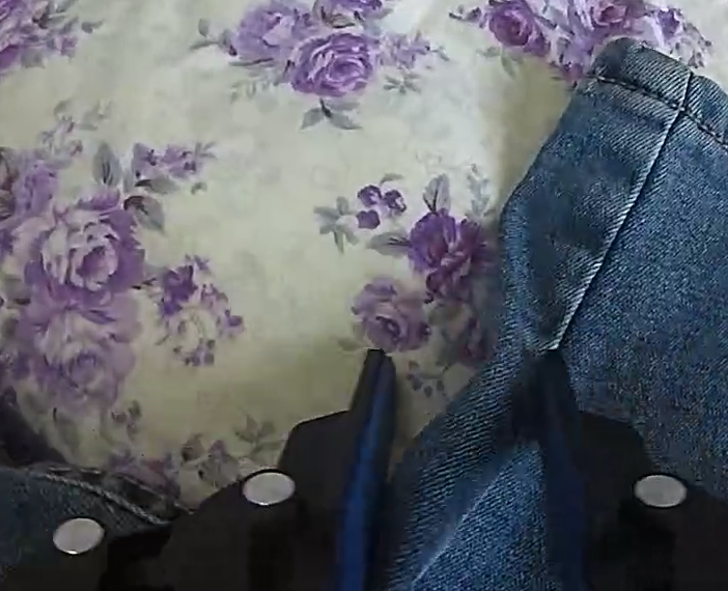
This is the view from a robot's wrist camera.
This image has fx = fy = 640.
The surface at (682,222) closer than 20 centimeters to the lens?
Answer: yes
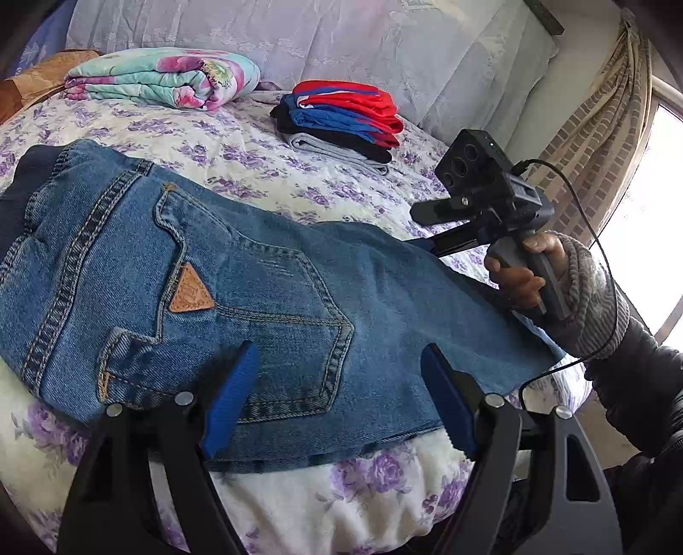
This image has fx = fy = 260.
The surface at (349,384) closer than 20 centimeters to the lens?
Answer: yes
